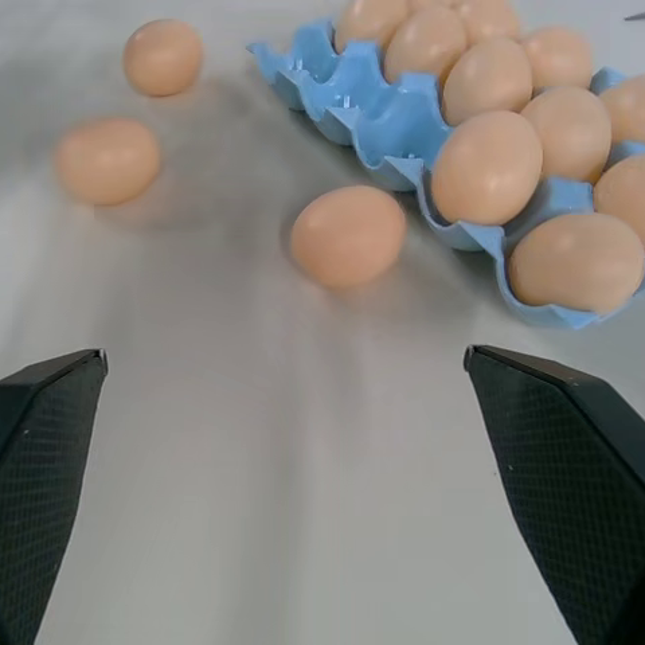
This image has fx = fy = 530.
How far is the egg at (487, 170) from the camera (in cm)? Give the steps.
Physical span ≈ 4.8 cm
Opposite edges: (487, 113), (487, 225)
Span in the image = 225 − 113 = 112 px
Distance = focal length × physical span / span in the image = 530 × 4.8 / 112 = 22.7 cm
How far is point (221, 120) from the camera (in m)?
0.318
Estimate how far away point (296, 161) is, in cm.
29.1
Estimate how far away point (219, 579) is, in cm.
16.2
